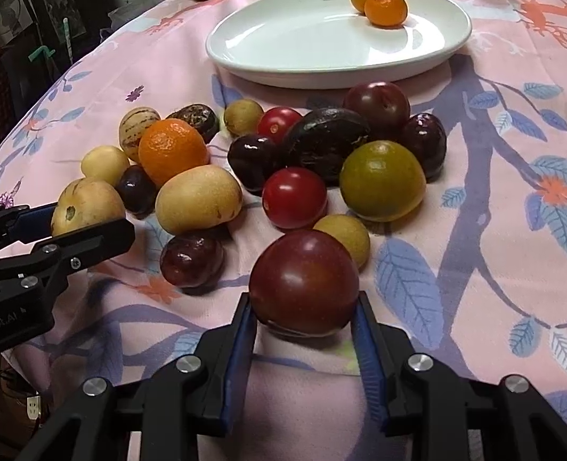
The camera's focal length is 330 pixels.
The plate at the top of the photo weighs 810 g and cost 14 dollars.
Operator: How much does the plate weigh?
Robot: The plate weighs 810 g.
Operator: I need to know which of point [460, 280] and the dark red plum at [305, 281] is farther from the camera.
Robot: Point [460, 280]
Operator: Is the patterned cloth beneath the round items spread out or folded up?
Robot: Spread out
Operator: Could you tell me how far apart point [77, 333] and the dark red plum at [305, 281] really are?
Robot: 122 mm
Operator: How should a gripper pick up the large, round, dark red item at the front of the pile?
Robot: Gently, by its sides
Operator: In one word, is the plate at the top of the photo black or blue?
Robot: White
